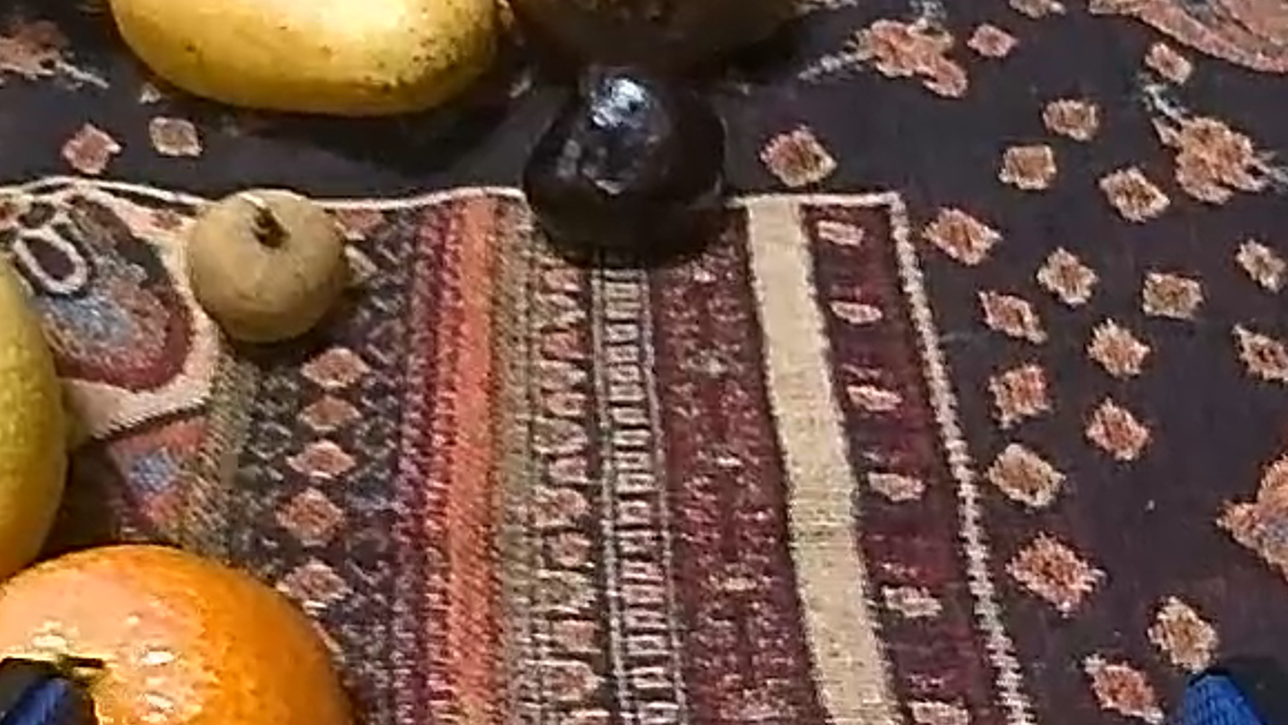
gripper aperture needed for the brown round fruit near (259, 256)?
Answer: 22 millimeters
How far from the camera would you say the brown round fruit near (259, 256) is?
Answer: 185 millimeters
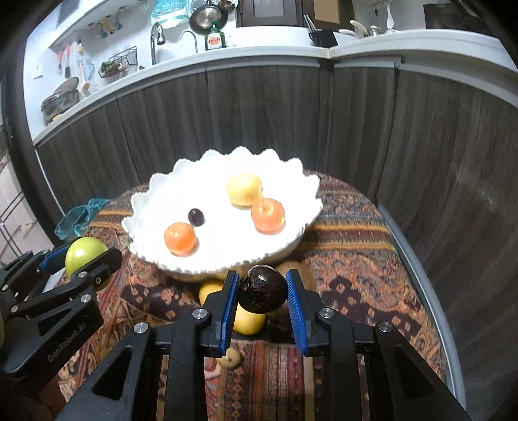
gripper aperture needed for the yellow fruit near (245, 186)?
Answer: 56 millimeters
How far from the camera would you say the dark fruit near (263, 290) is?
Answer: 101 millimeters
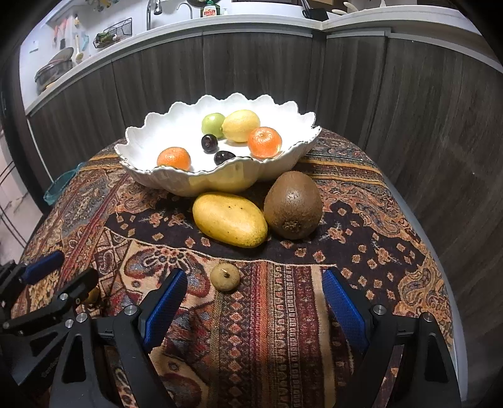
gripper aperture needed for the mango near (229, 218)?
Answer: 44 millimeters
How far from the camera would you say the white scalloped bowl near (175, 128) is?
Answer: 313 millimeters
